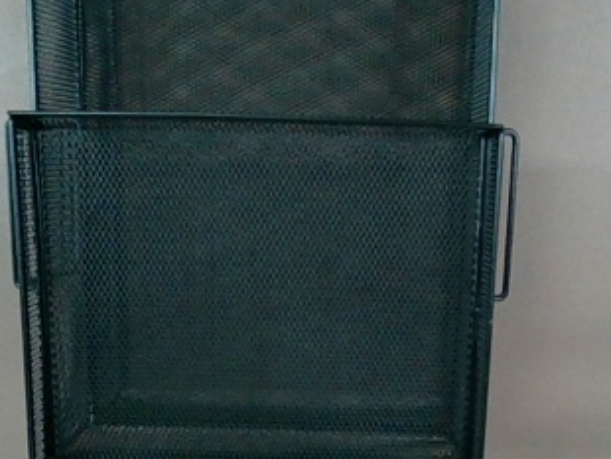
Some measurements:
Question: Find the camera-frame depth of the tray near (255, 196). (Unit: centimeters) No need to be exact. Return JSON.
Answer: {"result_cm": 53}

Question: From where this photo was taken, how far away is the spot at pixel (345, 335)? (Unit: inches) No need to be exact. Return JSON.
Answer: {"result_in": 21}

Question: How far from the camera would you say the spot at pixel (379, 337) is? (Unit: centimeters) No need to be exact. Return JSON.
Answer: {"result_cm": 53}

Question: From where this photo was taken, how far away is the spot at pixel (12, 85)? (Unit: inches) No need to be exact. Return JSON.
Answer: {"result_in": 21}

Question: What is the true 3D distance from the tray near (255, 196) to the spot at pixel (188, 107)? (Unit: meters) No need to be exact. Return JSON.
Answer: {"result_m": 0.08}

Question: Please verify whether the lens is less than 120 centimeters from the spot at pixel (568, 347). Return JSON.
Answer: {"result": true}

